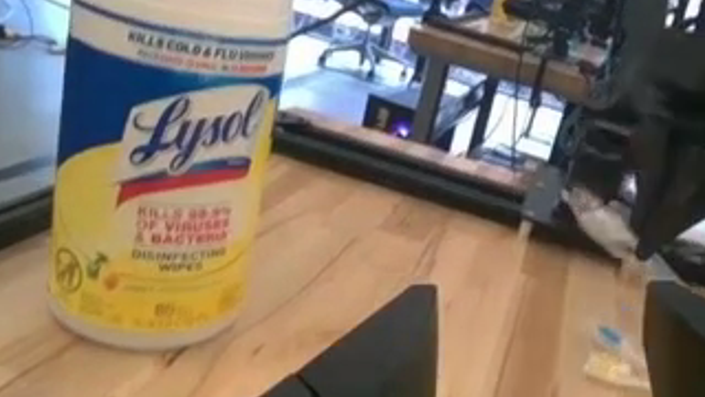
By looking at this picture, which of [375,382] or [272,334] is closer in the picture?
[375,382]

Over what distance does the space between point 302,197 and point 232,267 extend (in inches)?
10.06

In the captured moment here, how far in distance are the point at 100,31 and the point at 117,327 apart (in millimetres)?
155

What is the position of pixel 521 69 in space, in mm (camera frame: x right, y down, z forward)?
(464, -355, 1909)

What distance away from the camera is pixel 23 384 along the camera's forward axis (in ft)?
1.25

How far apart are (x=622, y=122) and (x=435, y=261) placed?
0.661 feet

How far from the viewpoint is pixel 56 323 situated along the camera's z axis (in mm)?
434

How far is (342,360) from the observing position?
7.8 centimetres

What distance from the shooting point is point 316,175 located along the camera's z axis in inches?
29.03

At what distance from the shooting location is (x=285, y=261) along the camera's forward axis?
21.78 inches

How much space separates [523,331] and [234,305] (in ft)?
0.68

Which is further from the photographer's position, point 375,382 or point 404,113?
point 404,113

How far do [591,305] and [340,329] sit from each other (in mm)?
229

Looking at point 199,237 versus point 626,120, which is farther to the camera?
point 626,120

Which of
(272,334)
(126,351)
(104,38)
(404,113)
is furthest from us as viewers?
(404,113)

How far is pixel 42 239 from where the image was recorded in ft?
1.70

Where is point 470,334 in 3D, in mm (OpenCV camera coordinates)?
(84, 96, 500)

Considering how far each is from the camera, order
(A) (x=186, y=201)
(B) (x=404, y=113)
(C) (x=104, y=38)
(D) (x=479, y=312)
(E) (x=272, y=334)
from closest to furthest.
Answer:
(C) (x=104, y=38) < (A) (x=186, y=201) < (E) (x=272, y=334) < (D) (x=479, y=312) < (B) (x=404, y=113)

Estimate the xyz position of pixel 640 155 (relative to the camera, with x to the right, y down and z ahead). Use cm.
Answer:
(19.0, -2.8, 44.7)

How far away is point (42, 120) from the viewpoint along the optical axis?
3.25 metres

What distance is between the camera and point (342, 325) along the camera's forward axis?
1.581 ft

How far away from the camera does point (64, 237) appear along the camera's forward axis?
0.41 meters
